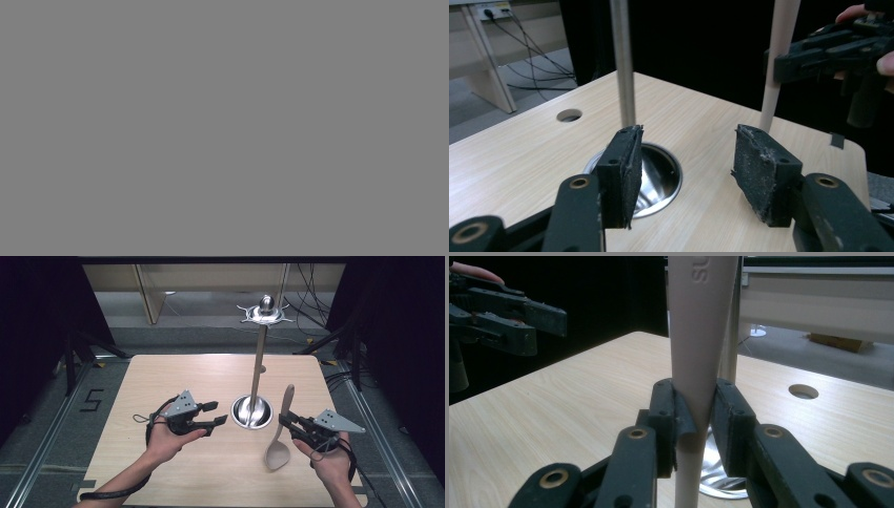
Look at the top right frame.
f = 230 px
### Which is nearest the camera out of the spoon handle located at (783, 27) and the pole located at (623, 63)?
spoon handle

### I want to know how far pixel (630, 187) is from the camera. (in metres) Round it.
0.08

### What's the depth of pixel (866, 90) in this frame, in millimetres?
253

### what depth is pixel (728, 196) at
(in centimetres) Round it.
32

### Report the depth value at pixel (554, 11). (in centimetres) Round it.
156

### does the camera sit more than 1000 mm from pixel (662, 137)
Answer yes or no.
no

